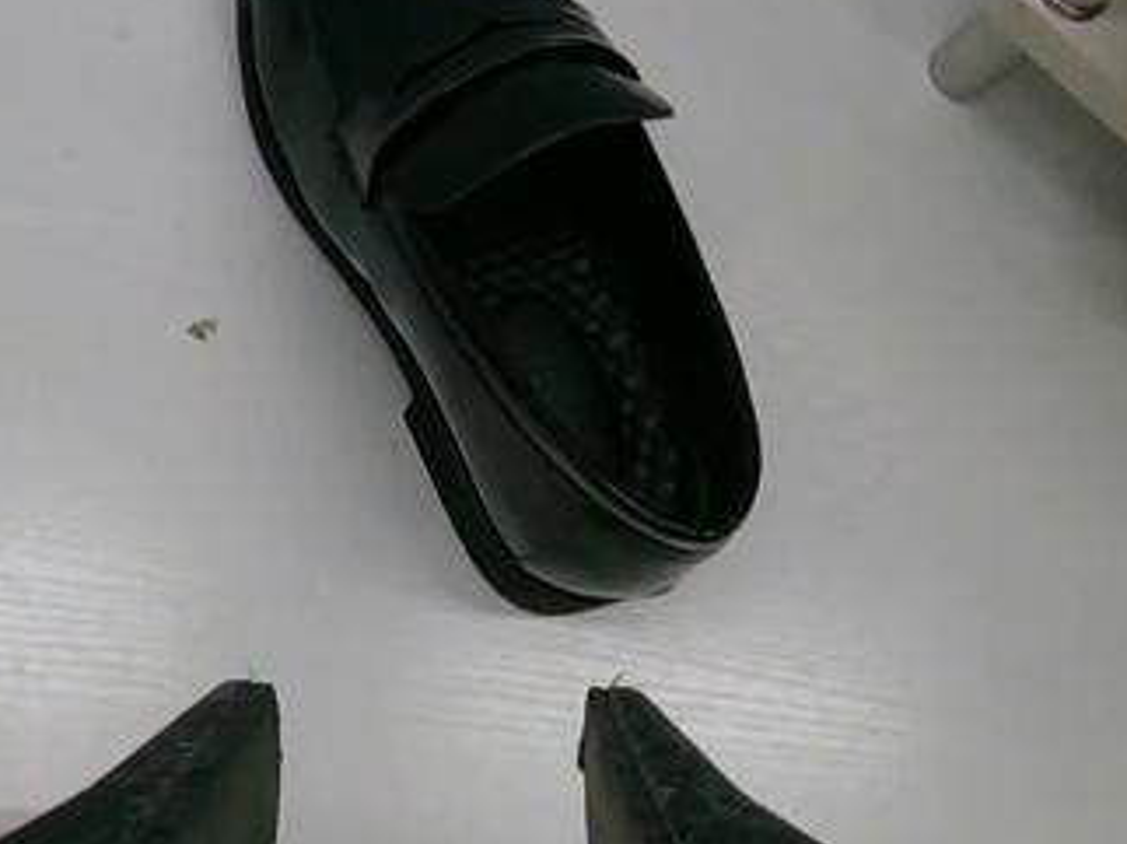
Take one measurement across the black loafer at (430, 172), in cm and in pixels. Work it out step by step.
True size: about 10.8 cm
Opposite edges: (312, 234), (632, 69)
Size in the image = sqrt((632 - 312)^2 + (234 - 69)^2) = 360 px
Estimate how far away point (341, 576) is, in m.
0.427
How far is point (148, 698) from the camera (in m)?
0.408
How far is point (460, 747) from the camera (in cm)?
43.0
